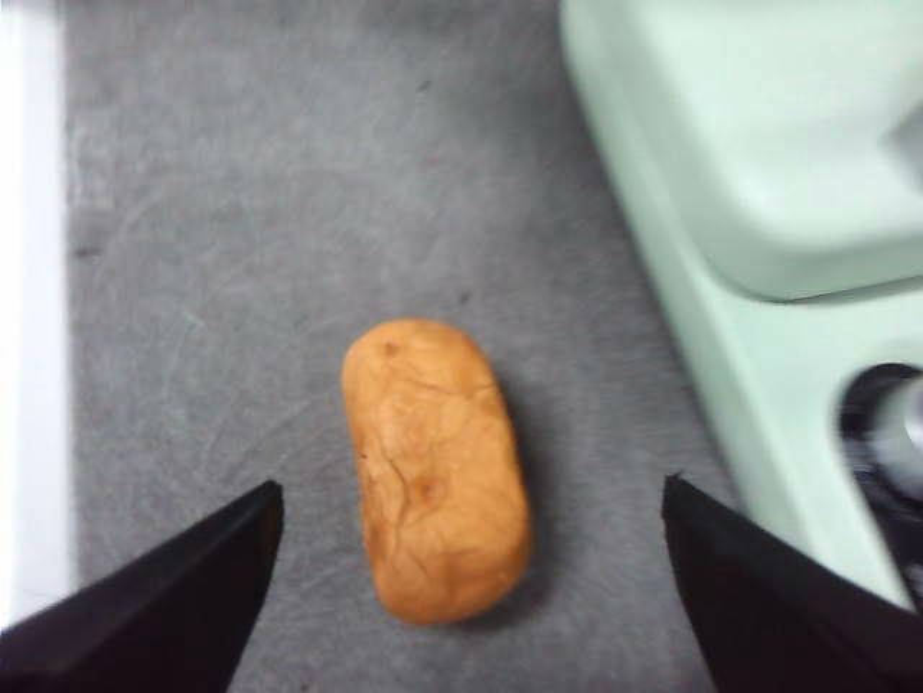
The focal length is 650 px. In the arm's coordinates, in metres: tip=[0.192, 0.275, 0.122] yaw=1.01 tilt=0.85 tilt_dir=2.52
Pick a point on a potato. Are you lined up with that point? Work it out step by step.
Potato: pixel (436, 468)
Where the gripper would land if it went straight down: (460, 553)
Offset right in the picture ≈ -0.007 m
Offset up in the picture ≈ 0.023 m
Picture right, in the arm's axes = (cos(yaw), sin(yaw)) = (cos(1.01), sin(1.01)) = (0.532, 0.847)
Picture up, in the arm's axes = (-sin(yaw), cos(yaw)) = (-0.847, 0.532)
Move = offset right × picture right + offset up × picture up = -0.007 × (0.532, 0.847) + 0.023 × (-0.847, 0.532) = (-0.023, 0.006) m
New position = tip + move = (0.192, 0.275) + (-0.023, 0.006) = (0.169, 0.281) m
Length of the move = √((-0.023)² + 0.006²) = 0.024 m
Lined up (within 0.02 m)? 0.024 ≥ 0.02, so no
